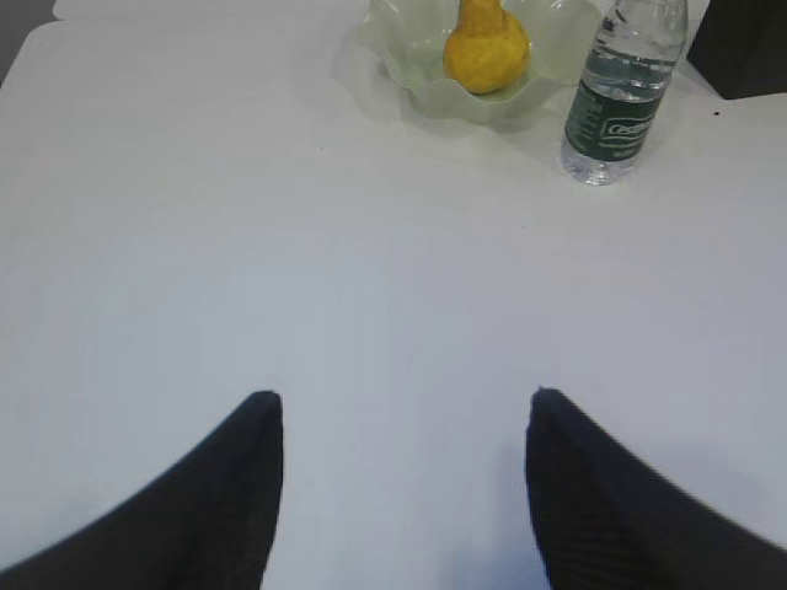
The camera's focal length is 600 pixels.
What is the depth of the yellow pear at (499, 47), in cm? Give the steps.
Real size ≈ 7.4 cm
Endpoints: (444, 47), (529, 47)
Size in pixels = 529 − 444 = 85 px
Distance from the camera = focal length × real size / size in pixels = 600 × 7.4 / 85 = 52.2 cm
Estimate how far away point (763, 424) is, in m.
0.362
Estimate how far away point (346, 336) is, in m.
0.396
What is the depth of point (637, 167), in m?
0.501
